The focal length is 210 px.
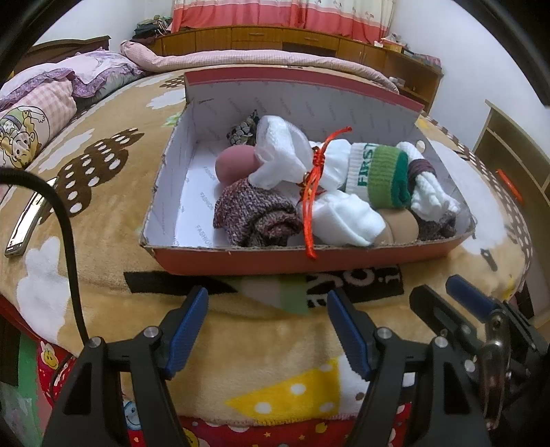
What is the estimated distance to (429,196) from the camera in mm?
123

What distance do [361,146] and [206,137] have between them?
168mm

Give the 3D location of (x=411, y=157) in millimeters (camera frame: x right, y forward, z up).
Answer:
(137, 154, 72)

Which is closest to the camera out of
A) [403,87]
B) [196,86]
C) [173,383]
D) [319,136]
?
[173,383]

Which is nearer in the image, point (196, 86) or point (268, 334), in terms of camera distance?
point (268, 334)

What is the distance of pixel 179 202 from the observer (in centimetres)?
17.6

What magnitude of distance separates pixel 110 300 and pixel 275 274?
13.7 cm

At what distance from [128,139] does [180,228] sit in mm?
246

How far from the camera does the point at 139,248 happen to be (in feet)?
0.501

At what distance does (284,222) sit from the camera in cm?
11.1

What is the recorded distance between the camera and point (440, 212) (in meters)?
0.119

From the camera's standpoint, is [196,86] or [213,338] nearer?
[213,338]

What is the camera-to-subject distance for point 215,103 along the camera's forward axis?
0.597 ft

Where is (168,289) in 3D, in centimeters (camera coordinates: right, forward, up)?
(-7.4, 14.3, -4.1)

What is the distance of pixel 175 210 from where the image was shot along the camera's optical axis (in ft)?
0.542

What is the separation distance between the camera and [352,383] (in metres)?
0.109

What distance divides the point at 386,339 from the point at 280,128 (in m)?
0.122
